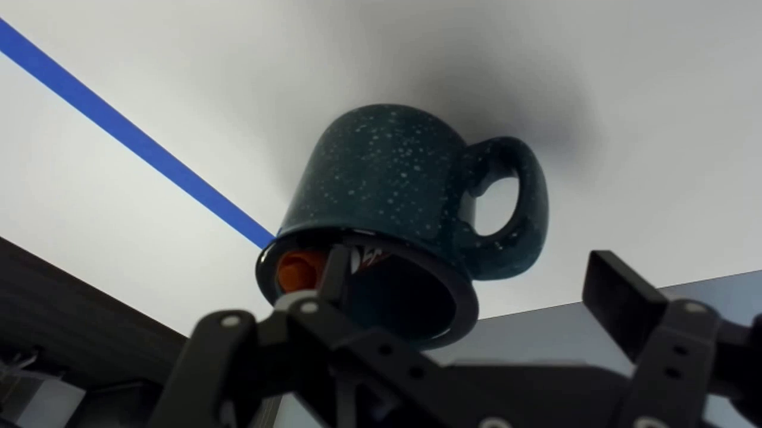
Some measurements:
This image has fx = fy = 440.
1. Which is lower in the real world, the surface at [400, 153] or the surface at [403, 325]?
The surface at [400, 153].
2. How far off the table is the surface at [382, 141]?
Roughly 3.6 cm.
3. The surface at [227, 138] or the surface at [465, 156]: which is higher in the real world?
The surface at [465, 156].
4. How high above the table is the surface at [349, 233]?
Roughly 9.2 cm.
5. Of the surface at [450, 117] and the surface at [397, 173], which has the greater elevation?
The surface at [397, 173].
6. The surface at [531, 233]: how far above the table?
Roughly 7.2 cm.
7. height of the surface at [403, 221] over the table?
Roughly 8.2 cm.
